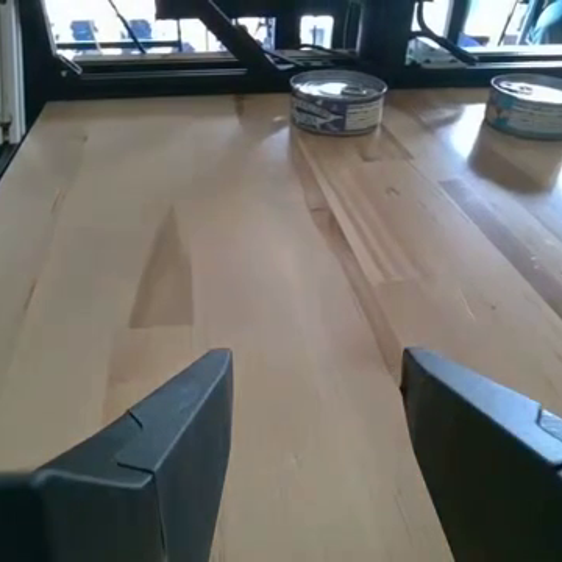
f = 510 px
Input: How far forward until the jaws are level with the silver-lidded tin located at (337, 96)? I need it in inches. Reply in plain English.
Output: Along the tool axis, the silver-lidded tin located at (337, 96) sits beyond the tool tip by 14.2 in.
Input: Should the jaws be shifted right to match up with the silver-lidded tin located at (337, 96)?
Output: yes
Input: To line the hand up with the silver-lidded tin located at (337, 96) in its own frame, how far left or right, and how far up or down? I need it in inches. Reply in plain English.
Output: In gripper coordinates, pointing the fingers straight at the silver-lidded tin located at (337, 96) calls for a shift of 1.6 in right and 2.1 in up.
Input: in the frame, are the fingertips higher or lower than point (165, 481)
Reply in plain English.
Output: The fingertips are higher in the frame.
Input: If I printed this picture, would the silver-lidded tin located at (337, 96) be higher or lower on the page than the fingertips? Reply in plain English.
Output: The silver-lidded tin located at (337, 96) is higher in the picture.
